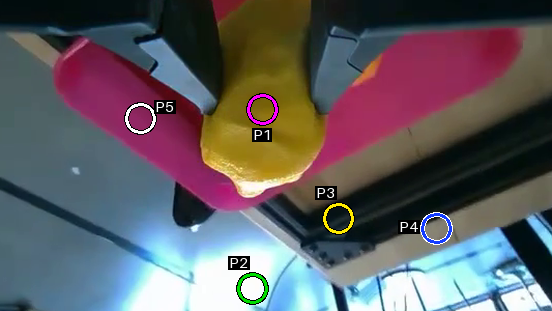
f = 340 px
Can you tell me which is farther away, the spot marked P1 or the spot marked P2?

the spot marked P2

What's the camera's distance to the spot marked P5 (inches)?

around 6.9 inches

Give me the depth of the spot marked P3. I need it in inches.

around 12.2 inches

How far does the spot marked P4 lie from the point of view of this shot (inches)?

around 14.7 inches

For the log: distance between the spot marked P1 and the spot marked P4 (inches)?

around 13.7 inches

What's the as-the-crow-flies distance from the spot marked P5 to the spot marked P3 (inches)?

around 7.8 inches

